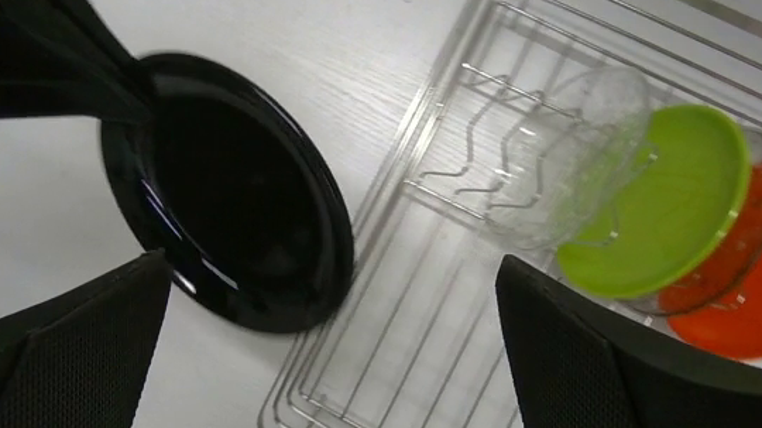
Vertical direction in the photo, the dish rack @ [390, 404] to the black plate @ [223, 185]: up.
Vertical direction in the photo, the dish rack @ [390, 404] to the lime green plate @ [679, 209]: up.
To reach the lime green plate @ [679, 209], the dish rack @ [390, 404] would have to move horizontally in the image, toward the right.
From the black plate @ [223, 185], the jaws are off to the right as seen in the photo.
